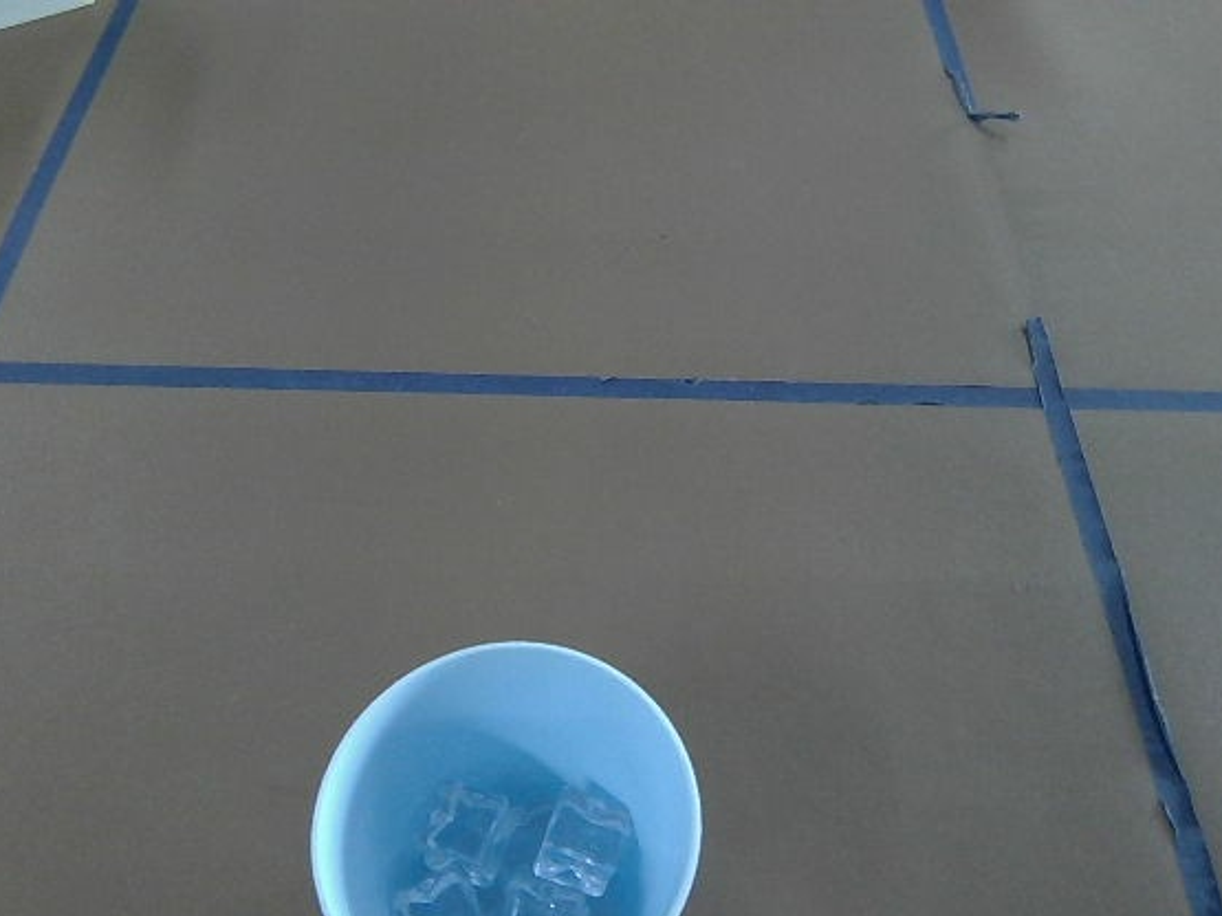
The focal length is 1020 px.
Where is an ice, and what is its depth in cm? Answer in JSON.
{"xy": [588, 826], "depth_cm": 25.4}
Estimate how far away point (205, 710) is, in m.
0.303
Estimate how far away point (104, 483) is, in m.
0.345
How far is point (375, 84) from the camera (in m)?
0.470
